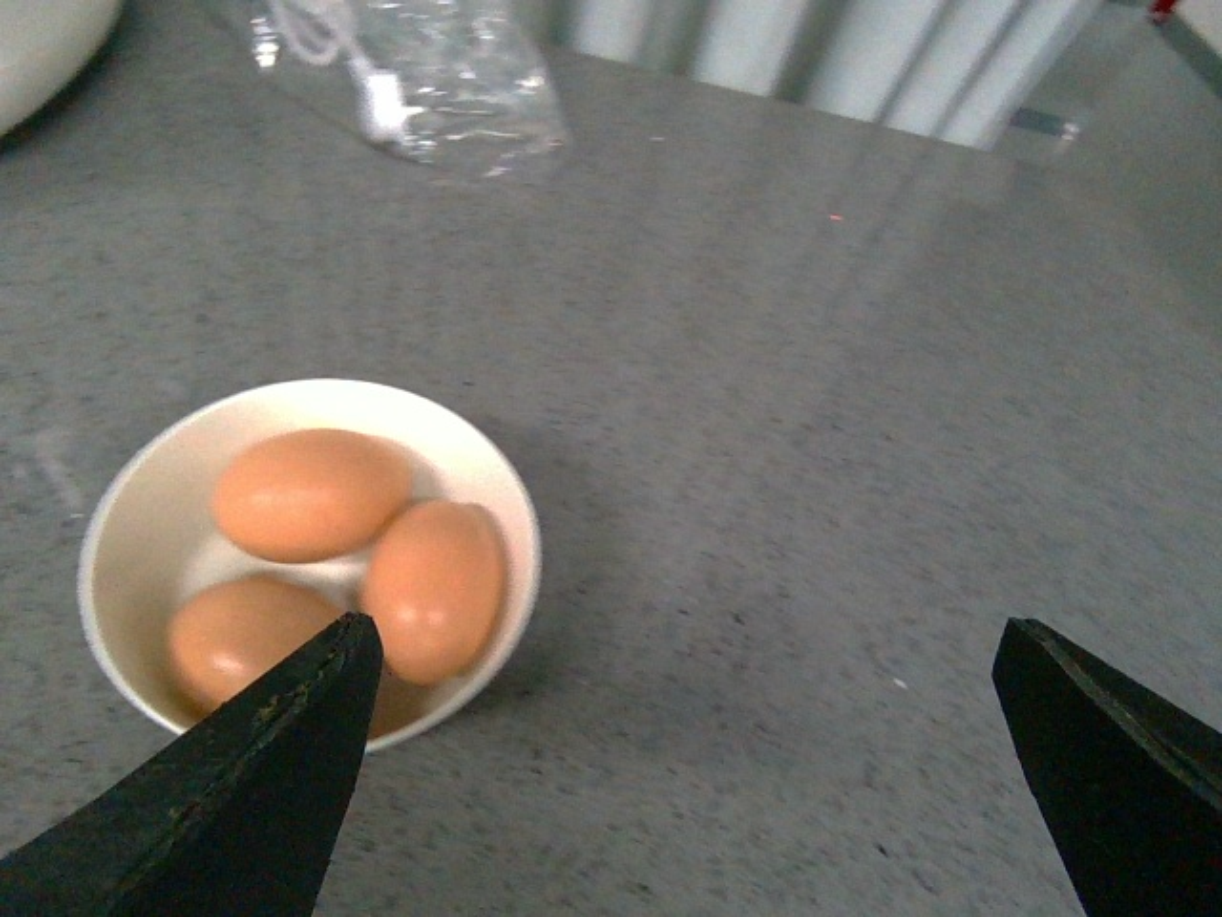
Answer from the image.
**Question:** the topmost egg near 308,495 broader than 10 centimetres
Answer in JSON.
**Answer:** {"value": false}

